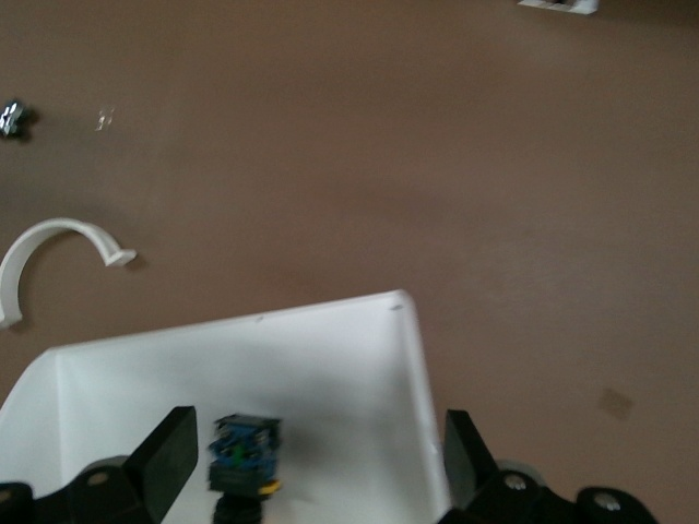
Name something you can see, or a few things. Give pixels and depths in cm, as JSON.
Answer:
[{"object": "drawer", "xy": [327, 328], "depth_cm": 27.6}]

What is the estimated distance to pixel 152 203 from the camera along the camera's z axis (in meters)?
0.526

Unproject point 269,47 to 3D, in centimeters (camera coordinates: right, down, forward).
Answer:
(-10.5, -27.2, 52.9)

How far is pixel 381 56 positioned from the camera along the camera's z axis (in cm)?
50.8

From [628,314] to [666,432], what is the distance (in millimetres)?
122

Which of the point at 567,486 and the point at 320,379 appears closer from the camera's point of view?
the point at 320,379

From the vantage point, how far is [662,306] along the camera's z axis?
438 millimetres

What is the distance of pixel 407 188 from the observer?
48.7cm

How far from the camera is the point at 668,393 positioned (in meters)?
0.428

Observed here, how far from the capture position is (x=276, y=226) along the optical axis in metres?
0.503

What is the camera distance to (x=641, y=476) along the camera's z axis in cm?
42.3

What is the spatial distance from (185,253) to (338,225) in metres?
0.190

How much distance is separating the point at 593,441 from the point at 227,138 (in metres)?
0.535

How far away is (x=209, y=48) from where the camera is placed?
1.772 ft

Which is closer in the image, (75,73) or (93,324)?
(93,324)

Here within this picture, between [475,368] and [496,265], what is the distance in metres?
0.114

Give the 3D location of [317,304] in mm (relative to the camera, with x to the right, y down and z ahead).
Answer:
(-40, 46, 486)
